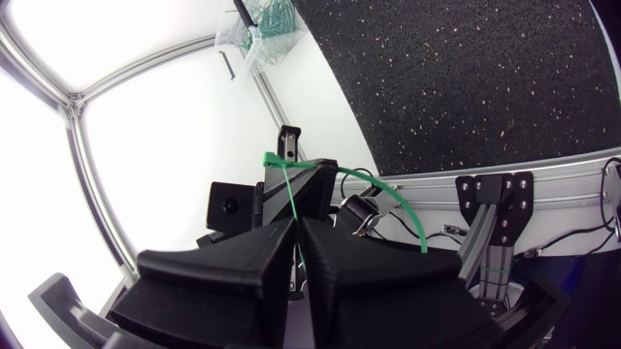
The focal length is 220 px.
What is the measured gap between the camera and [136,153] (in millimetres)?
611

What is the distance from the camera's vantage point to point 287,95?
0.752 meters

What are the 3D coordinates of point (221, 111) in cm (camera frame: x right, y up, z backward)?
(-29.4, 19.1, -76.4)

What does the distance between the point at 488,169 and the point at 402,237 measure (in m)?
0.368

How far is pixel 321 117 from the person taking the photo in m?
0.658

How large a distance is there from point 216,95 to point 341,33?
0.526 metres

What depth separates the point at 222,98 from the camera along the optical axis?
76.8 centimetres

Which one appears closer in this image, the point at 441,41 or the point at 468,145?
the point at 441,41

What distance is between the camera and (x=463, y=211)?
0.331 meters

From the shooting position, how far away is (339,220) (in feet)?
1.551

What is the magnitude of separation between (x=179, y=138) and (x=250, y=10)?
1.592 feet

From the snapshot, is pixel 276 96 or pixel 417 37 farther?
pixel 276 96

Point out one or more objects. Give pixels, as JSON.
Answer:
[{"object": "strap", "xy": [292, 198]}, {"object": "transparent bin", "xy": [254, 30]}]

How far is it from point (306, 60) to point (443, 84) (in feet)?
1.305

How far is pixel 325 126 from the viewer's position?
2.167 feet

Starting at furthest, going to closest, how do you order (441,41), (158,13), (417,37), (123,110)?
1. (123,110)
2. (158,13)
3. (417,37)
4. (441,41)

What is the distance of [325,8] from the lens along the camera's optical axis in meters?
0.413

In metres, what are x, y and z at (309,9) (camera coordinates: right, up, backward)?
(0.019, 0.384, -0.451)
